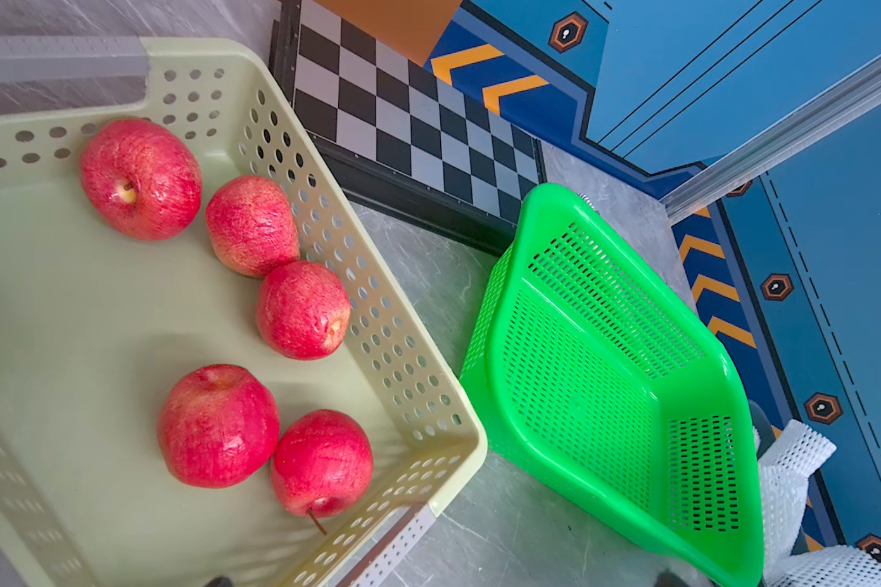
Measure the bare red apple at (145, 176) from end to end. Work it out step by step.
Actual size ≈ 6.0 cm
Edge pixels: (102, 215), (183, 143)
Size in pixels = √((183 - 102)² + (215 - 143)²) = 108 px
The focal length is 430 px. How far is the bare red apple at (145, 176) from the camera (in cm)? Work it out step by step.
Depth = focal length × actual size / size in pixels = 430 × 6.0 / 108 = 23.9 cm
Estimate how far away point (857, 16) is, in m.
0.544
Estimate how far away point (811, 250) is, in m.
0.689
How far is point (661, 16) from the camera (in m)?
0.512
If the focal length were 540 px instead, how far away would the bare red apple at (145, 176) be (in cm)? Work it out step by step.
Depth = focal length × actual size / size in pixels = 540 × 6.0 / 108 = 30.0 cm
